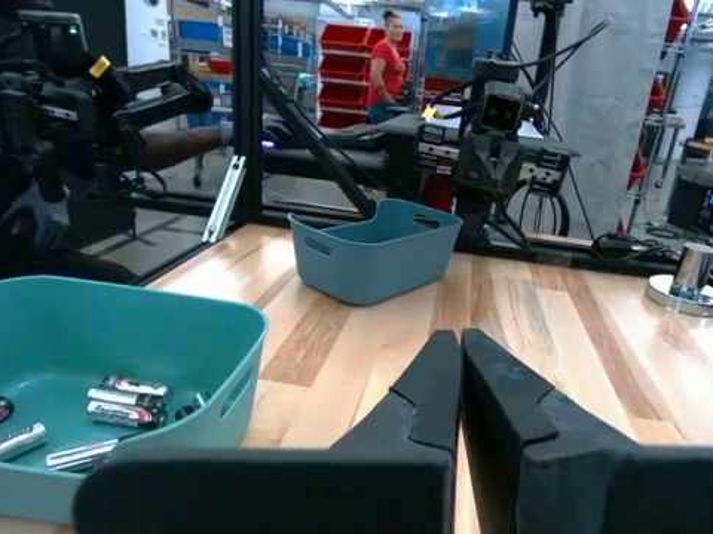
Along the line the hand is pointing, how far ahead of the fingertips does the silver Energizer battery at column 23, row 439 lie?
Approx. 14.0 cm
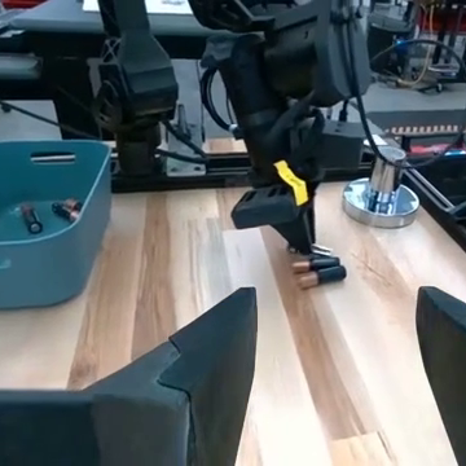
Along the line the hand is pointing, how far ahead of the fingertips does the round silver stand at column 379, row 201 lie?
Approx. 41.5 cm
